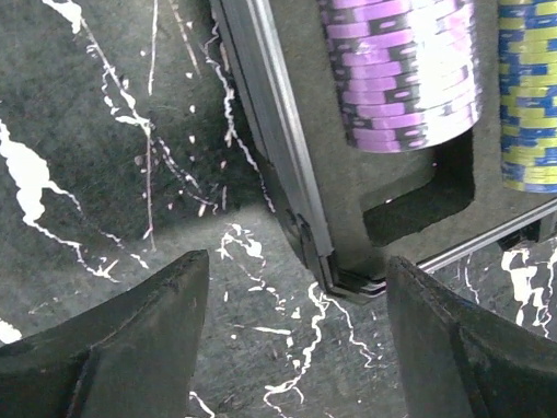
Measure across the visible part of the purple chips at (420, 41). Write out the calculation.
Actual span: about 3.5 cm
Endpoints: (327, 47), (473, 39)
Span in the image = sqrt((473 - 327)^2 + (47 - 39)^2) = 146 px
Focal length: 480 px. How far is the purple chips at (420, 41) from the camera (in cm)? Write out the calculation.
Distance = focal length * actual span / span in the image = 480 * 3.5 / 146 = 11.5 cm
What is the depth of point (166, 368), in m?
0.10
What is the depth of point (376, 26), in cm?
10.6
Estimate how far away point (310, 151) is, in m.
0.13
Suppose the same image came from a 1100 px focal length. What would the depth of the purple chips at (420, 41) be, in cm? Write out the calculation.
Distance = focal length * actual span / span in the image = 1100 * 3.5 / 146 = 26.4 cm
